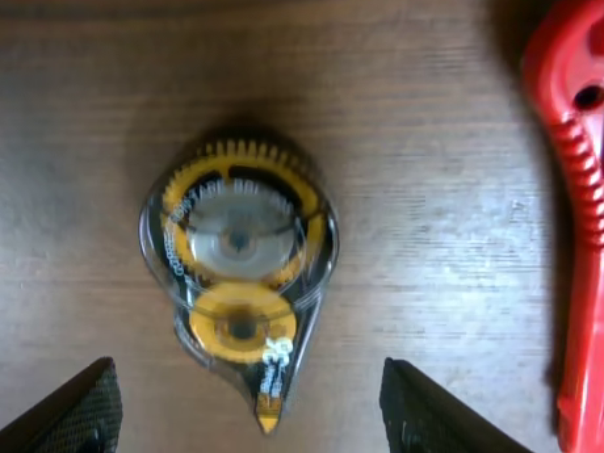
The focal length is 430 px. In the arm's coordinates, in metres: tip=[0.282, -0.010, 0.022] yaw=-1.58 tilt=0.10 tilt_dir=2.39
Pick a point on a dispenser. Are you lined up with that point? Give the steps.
Dispenser: at (237, 251)
Going straight down, the gripper lands at: (258, 320)
Gap right in the image ≈ -0.005 m
Gap up in the image ≈ 0.021 m
Image right, in the arm's axes = (cos(yaw), sin(yaw)) = (cos(-1.58), sin(-1.58)) = (-0.009, -1.000)
Image up, in the arm's axes = (-sin(yaw), cos(yaw)) = (1.000, -0.009)
Move = gap right × image right + gap up × image up = -0.005 × (-0.009, -1.000) + 0.021 × (1.000, -0.009) = (0.021, 0.005) m
New position = tip + move = (0.282, -0.010) + (0.021, 0.005) = (0.303, -0.005) m
Length of the move = √(0.021² + 0.005²) = 0.022 m
Lined up (within 0.02 m)? 0.022 ≥ 0.02, so no
